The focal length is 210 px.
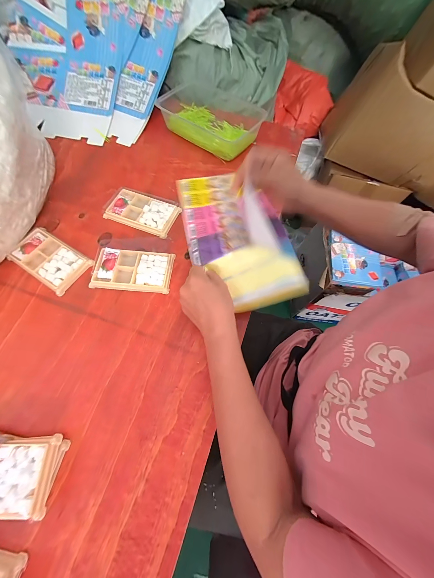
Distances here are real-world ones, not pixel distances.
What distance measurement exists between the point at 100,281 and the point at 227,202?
0.29 metres

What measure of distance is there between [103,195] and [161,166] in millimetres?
147

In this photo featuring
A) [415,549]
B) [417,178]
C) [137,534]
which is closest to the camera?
[415,549]

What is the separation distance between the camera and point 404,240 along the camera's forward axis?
32.4cm

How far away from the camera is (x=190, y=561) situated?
703mm

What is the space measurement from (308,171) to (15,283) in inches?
42.81

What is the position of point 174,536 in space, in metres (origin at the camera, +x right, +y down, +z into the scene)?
(-0.050, 0.291, 0.246)

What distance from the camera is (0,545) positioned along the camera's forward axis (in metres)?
0.24

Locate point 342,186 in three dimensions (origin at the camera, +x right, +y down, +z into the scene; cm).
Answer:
(50.5, -41.2, 84.4)

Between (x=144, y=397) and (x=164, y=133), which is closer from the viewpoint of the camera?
(x=144, y=397)

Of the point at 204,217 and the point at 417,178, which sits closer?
the point at 204,217

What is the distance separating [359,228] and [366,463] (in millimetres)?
313

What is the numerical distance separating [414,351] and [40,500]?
42.4 cm

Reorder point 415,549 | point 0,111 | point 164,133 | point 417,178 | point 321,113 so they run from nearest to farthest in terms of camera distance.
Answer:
point 415,549, point 0,111, point 164,133, point 417,178, point 321,113

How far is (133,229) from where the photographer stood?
0.41 metres

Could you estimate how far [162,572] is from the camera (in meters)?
0.24

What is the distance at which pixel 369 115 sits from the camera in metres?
0.66

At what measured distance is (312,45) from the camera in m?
0.81

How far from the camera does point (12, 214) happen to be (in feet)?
1.15

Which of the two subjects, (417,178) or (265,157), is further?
(417,178)

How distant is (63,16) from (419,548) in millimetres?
1010

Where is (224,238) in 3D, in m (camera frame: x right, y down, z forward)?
(0.014, -0.092, 0.380)

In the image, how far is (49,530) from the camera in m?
0.25
